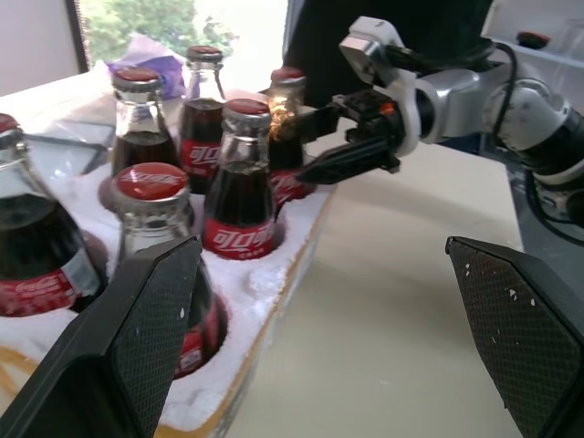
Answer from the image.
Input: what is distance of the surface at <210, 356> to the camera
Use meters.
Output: 0.179 meters
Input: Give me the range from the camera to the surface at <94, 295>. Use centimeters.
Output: 20.1 centimeters
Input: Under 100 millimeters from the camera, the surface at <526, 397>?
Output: Yes
